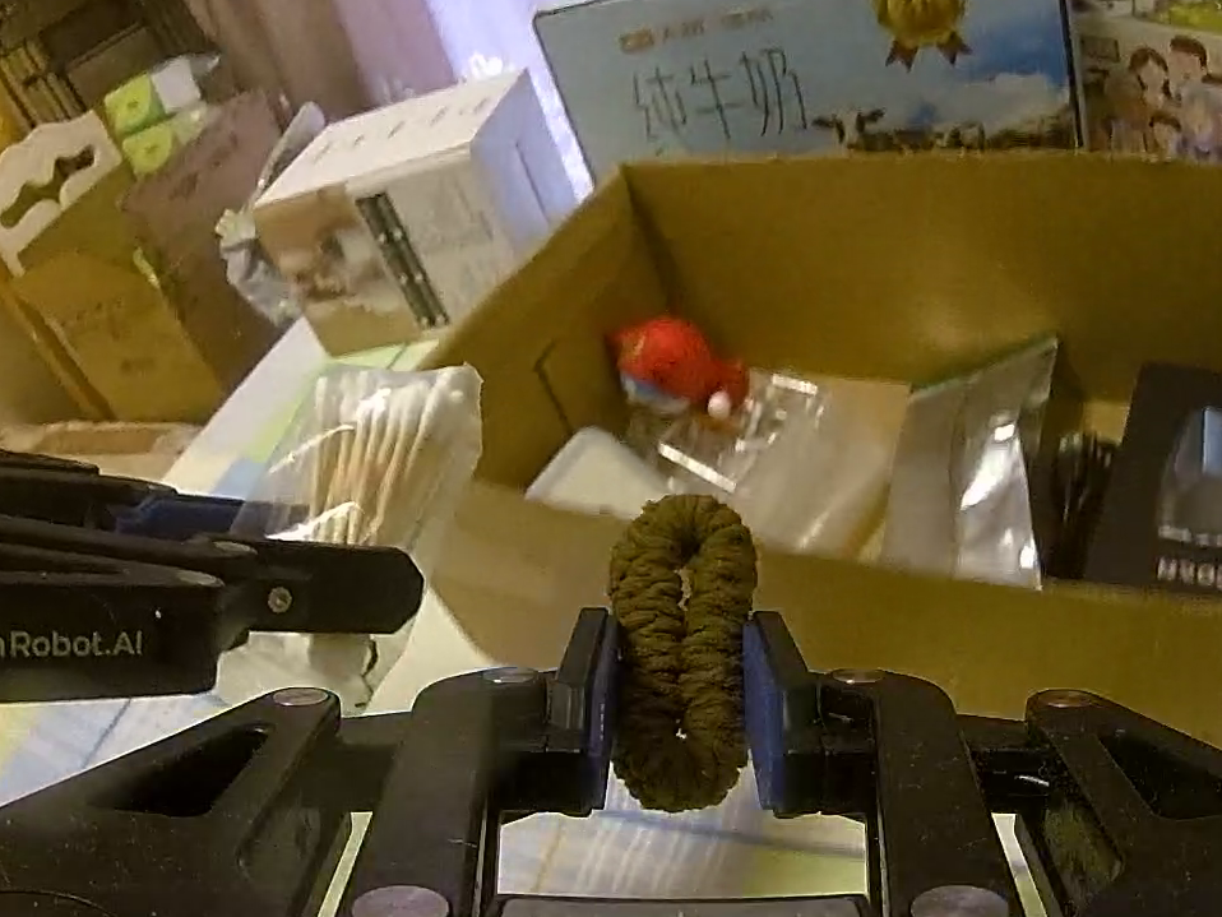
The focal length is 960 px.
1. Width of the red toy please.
roughly 4.2 centimetres
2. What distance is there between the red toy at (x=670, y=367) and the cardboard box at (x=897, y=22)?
roughly 20.7 centimetres
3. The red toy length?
roughly 6.5 centimetres
